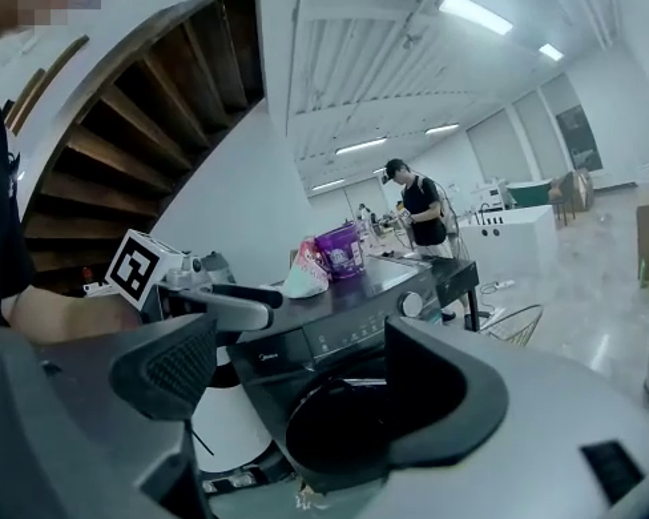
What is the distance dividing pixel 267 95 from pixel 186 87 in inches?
30.35

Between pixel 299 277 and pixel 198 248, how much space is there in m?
1.413

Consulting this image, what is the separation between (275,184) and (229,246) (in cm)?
72.6

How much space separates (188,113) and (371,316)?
1.584 meters

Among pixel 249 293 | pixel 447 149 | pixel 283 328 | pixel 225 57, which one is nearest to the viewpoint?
pixel 249 293

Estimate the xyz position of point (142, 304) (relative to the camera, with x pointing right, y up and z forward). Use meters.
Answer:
(-0.190, -0.056, 0.167)

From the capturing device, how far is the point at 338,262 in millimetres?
726

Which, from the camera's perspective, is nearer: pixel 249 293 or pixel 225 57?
pixel 249 293

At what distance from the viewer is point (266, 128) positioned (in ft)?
5.388

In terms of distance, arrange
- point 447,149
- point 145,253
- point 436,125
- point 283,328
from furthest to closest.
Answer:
point 447,149
point 436,125
point 283,328
point 145,253

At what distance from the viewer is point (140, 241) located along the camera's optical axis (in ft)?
0.567

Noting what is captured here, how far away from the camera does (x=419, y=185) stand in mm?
1631

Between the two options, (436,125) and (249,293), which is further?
(436,125)

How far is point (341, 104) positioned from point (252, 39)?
5.556 feet

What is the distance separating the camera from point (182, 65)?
0.641m

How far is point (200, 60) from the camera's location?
2.223 ft

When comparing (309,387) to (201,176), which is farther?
(201,176)

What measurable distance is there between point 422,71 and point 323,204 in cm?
338.7

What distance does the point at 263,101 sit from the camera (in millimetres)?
1566

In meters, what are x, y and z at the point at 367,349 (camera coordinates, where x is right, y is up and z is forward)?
(0.111, -0.228, 0.503)

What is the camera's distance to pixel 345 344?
0.492 m

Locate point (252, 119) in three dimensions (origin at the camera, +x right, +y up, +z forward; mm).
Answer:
(-690, 1354, 1572)

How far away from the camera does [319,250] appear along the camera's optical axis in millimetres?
754
